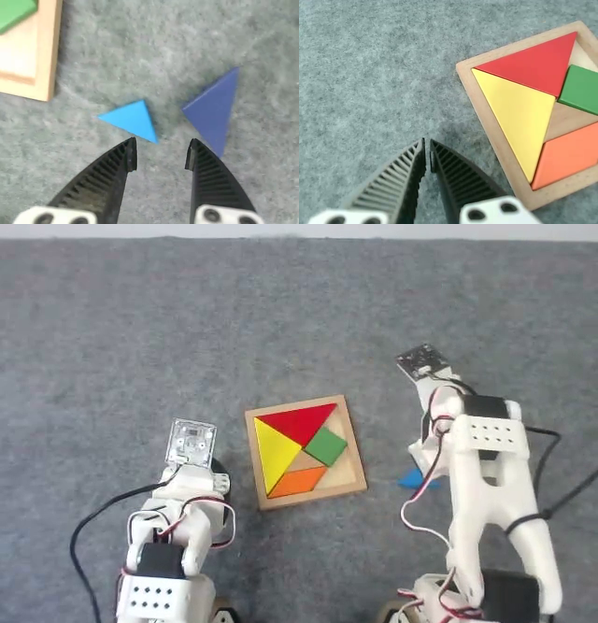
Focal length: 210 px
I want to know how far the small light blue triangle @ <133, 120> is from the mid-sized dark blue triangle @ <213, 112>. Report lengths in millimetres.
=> Around 57 mm, point to point.
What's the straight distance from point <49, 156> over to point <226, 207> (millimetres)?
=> I'd say 141 mm.
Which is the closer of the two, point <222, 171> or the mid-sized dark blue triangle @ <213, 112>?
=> Point <222, 171> is closer to the camera.
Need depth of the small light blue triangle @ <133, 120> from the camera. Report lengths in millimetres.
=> Approximately 152 mm.
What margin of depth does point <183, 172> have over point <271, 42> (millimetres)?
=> Just about 37 mm.
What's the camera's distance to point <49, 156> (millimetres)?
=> 171 mm, roughly.
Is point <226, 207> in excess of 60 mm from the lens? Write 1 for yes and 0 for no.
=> 1
